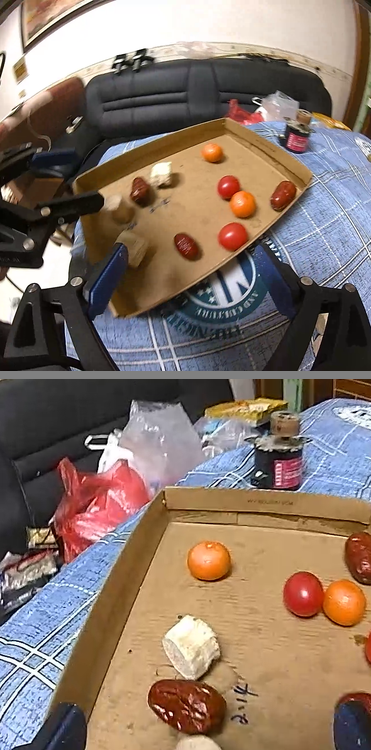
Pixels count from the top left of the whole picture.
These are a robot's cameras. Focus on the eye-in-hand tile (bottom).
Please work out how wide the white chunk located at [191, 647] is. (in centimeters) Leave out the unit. 3.2
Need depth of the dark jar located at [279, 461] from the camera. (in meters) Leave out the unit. 0.402
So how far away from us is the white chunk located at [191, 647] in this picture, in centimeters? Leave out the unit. 21.9
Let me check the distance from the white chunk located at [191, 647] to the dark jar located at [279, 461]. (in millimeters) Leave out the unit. 271
